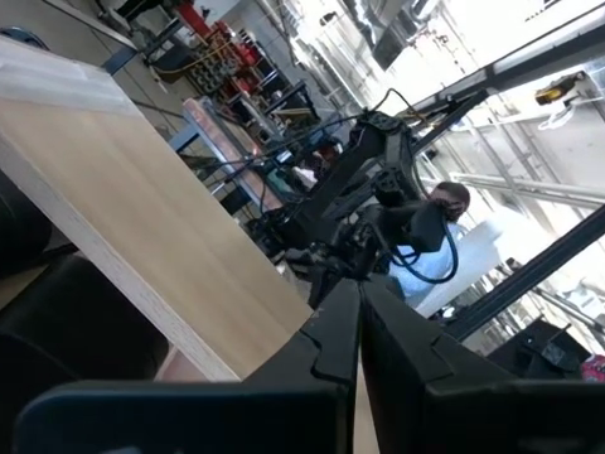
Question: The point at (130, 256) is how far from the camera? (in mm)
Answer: around 161 mm

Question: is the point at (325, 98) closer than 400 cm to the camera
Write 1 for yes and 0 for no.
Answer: 0

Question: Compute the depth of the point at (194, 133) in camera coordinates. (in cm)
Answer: around 197.3 cm

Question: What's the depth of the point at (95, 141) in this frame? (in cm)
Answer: around 19.4 cm

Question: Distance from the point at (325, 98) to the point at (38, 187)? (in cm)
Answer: around 562.6 cm

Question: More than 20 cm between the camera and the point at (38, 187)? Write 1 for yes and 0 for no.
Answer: 0

